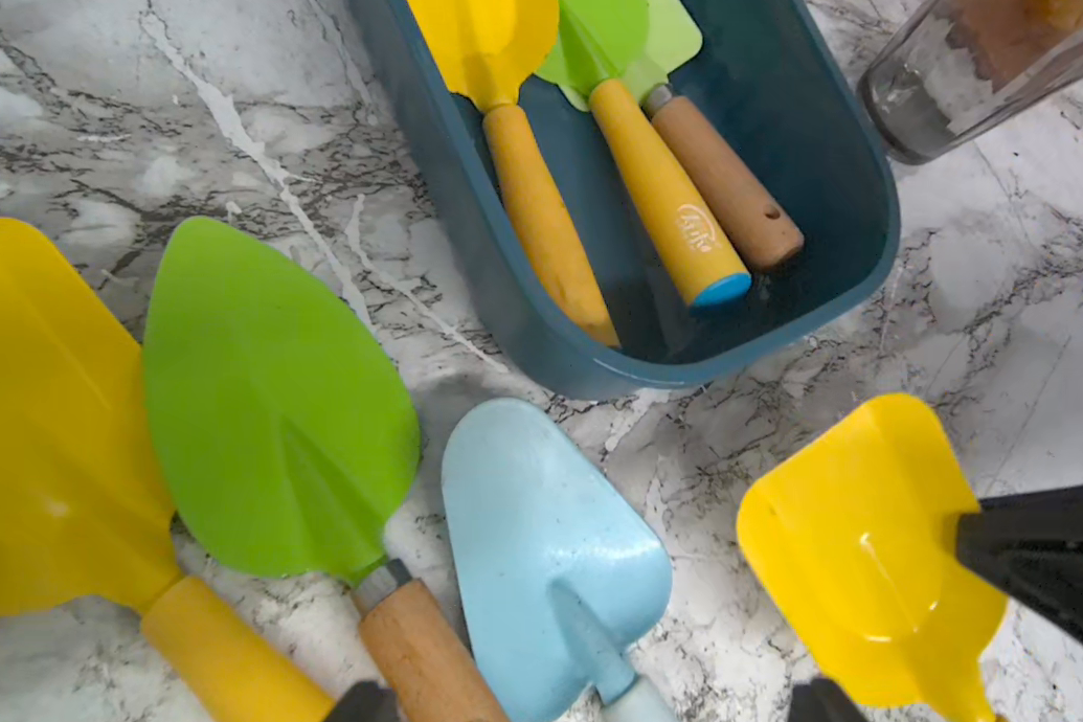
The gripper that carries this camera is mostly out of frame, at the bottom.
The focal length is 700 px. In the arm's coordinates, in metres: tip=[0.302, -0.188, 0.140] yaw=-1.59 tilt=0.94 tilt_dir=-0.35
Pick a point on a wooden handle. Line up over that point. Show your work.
Wooden handle: at (723, 185)
Where the gripper would land: (417, 671)
Offset right in the image ≈ 0.105 m
Offset up in the image ≈ 0.163 m
Image right, in the arm's axes = (cos(yaw), sin(yaw)) = (cos(-1.59), sin(-1.59)) = (-0.019, -1.000)
Image up, in the arm's axes = (-sin(yaw), cos(yaw)) = (1.000, -0.019)
Move = offset right · image right + offset up · image up = 0.105 · (-0.019, -1.000) + 0.163 · (1.000, -0.019) = (0.161, -0.108) m
Target = tip + move = (0.302, -0.188) + (0.161, -0.108) = (0.463, -0.296) m
Length of the move = √(0.161² + (-0.108)²) = 0.194 m
Lined up already (within 0.02 m)? 0.194 ≥ 0.02, so no
